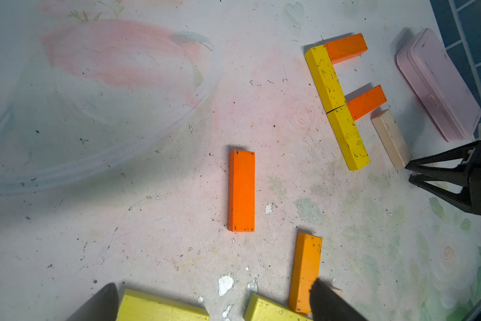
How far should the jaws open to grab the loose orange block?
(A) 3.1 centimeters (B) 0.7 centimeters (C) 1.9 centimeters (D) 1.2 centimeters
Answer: A
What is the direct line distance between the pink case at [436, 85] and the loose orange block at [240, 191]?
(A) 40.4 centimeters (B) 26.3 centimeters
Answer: A
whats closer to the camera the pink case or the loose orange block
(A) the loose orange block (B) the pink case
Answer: A
